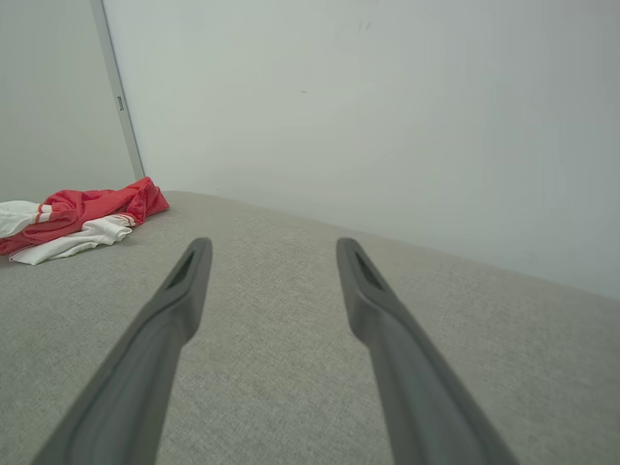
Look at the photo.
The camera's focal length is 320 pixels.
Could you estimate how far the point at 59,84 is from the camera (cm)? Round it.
69 centimeters
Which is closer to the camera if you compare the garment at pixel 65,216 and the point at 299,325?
the point at 299,325
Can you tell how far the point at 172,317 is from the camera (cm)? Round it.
7 centimeters
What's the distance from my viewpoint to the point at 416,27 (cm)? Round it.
44 centimeters
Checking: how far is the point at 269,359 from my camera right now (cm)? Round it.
22 centimeters
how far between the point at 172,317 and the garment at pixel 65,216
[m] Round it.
0.38 meters
